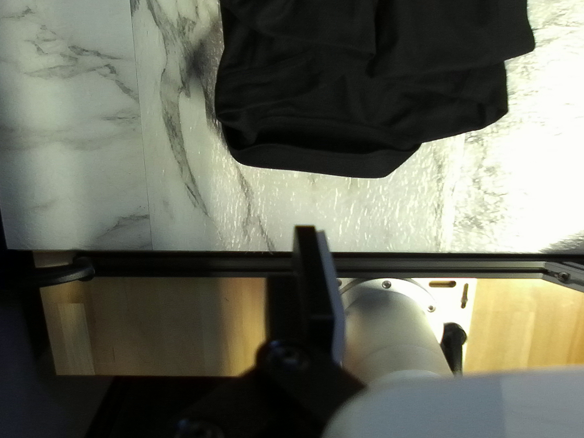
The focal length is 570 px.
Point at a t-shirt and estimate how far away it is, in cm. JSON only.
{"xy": [374, 39], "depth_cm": 48.0}
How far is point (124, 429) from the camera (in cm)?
92.9
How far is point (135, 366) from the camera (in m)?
0.671
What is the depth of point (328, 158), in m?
0.523
